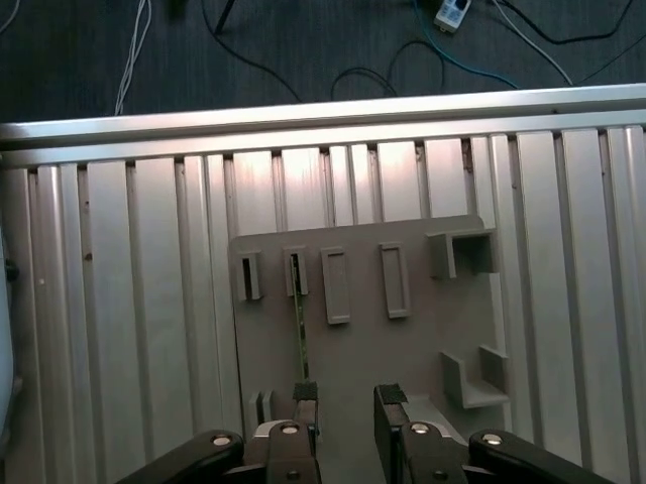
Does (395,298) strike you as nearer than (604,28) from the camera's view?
Yes

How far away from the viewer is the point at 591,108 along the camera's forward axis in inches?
13.37

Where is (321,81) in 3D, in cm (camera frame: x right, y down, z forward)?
(0.1, -49.5, 118.2)

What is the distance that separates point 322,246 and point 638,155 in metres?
0.282

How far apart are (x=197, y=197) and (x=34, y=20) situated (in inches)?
51.15

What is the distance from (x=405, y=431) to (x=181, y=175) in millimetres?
283

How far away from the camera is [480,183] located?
1.094 ft

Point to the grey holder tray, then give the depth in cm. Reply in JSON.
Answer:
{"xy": [424, 342], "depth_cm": 32.0}

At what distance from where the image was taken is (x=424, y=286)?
32.1 centimetres

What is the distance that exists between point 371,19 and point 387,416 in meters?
1.305

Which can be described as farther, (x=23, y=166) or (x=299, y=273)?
(x=23, y=166)

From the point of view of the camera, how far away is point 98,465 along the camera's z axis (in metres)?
0.316

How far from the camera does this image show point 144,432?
1.042 ft

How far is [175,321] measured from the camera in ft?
1.055

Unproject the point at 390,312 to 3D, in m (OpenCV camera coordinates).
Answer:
(0.053, 0.050, 0.310)

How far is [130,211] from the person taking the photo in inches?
12.86

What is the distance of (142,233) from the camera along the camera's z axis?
324 mm

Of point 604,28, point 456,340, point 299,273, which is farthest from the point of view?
point 604,28
